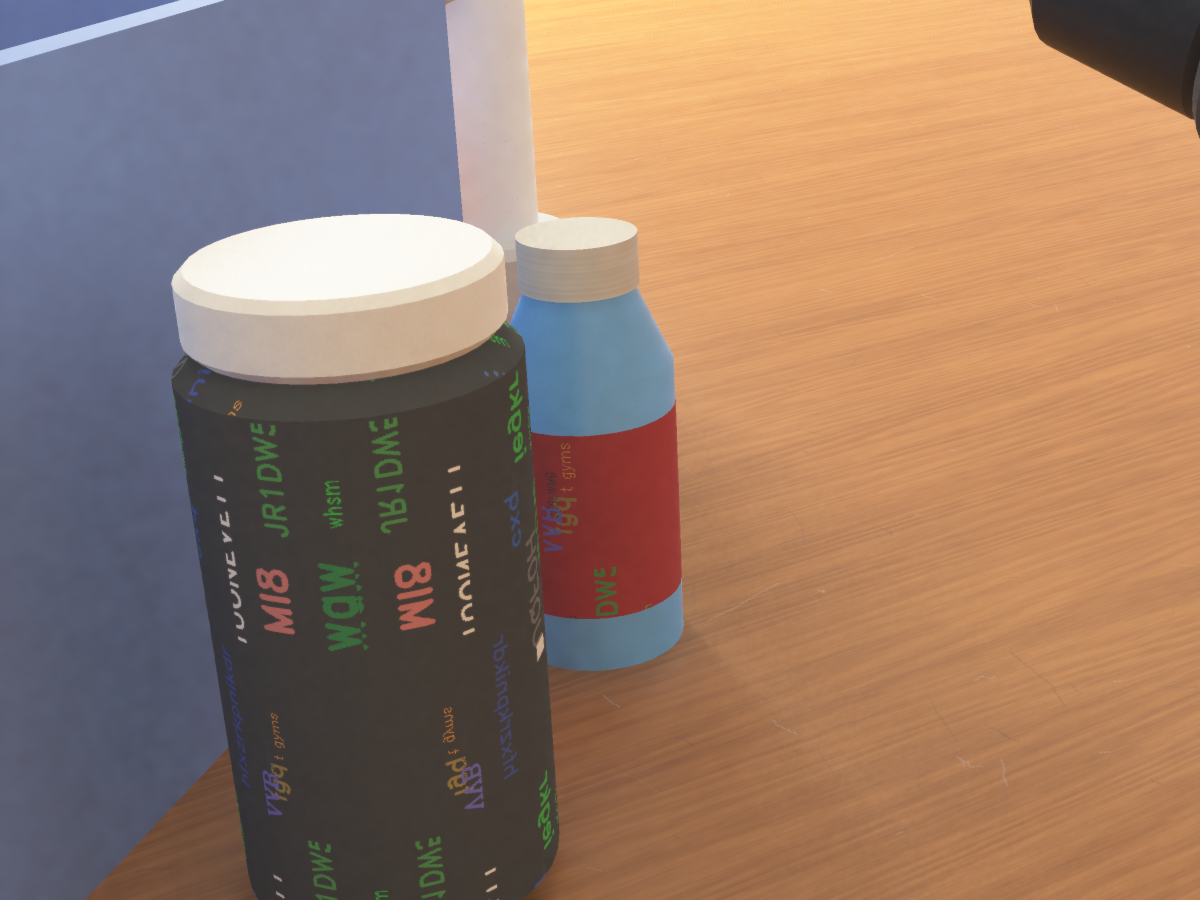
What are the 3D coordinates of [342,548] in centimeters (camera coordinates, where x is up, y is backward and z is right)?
(-1.7, -29.7, -4.5)

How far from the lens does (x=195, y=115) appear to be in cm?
37.6

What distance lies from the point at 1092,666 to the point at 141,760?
0.230 meters

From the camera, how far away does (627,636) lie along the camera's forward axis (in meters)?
0.433

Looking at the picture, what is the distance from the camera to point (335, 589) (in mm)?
300

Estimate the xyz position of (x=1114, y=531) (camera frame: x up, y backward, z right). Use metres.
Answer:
(-0.024, -0.495, 0.150)

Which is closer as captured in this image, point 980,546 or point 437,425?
point 437,425

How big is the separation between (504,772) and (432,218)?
0.355 feet

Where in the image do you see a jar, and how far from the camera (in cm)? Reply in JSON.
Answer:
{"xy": [370, 557], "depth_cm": 29.8}

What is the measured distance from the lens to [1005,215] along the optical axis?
82.0 cm

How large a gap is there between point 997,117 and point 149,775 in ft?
2.568

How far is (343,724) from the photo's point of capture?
31.0 cm

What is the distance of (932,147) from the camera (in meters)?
0.962

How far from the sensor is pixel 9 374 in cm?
32.1

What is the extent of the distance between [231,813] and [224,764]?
21mm

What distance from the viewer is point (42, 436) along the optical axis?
332 mm

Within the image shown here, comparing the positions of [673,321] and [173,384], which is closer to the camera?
[173,384]

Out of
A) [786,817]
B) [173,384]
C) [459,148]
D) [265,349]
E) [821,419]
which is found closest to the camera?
[265,349]
